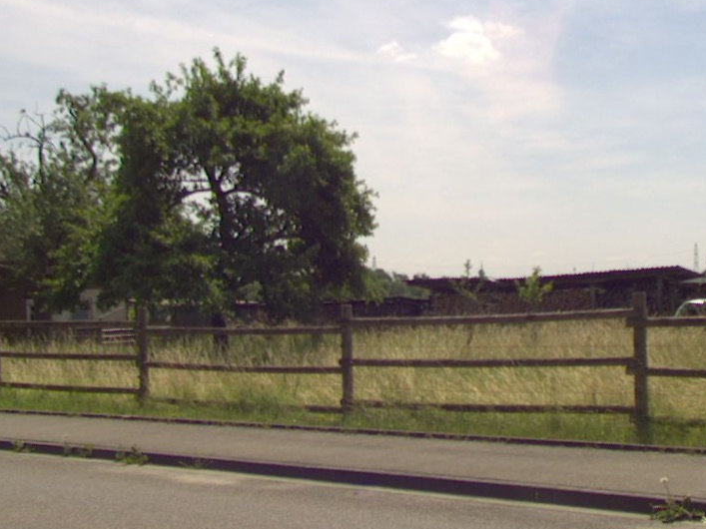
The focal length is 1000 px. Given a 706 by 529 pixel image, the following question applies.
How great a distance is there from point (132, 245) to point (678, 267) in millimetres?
17856

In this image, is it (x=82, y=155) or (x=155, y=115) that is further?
(x=82, y=155)

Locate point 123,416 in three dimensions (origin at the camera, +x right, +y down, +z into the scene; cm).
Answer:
(-321, 207, 1389)

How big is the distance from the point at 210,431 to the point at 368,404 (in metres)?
1.98

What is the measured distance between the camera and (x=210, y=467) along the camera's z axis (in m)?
10.4

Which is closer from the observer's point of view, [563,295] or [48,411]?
[48,411]

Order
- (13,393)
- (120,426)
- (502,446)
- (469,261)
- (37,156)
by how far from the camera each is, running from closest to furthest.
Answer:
(502,446) < (120,426) < (13,393) < (469,261) < (37,156)

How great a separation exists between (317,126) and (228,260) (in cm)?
396

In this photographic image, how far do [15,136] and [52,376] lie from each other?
64.6ft

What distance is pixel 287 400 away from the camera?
13.3m

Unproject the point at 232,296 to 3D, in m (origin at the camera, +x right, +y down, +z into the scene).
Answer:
(-2.88, 0.76, 23.80)

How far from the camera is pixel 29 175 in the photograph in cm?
3529

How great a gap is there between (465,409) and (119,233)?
55.2ft

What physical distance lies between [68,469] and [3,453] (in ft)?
6.88

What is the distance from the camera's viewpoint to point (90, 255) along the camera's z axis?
93.4ft

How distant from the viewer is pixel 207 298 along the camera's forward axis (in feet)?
75.1

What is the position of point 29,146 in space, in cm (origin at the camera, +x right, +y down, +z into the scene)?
(-1139, -402, 3550)

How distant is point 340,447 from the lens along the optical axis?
35.1ft

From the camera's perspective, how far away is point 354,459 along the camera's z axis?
32.0 feet

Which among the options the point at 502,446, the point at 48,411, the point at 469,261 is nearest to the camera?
the point at 502,446

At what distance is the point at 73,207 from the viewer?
31.0 meters

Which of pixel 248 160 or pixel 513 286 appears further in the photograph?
pixel 513 286

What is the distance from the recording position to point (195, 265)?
76.3 feet
